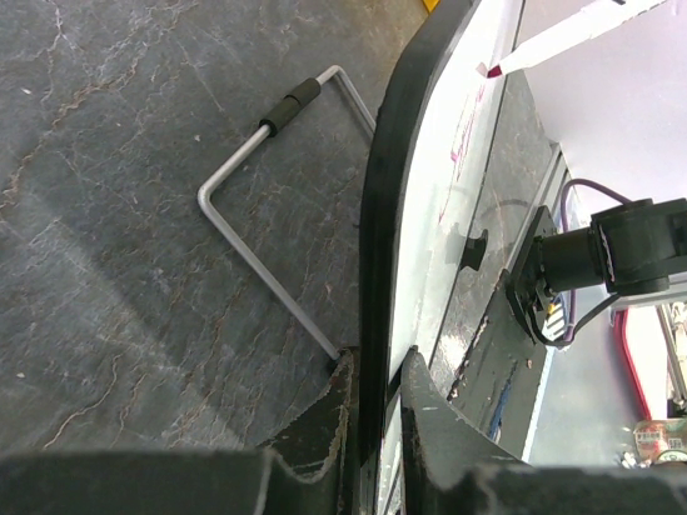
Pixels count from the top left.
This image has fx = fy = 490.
Determine whether the marker is within 90 millimeters of the end-effector fingertips. Return a boolean.
false
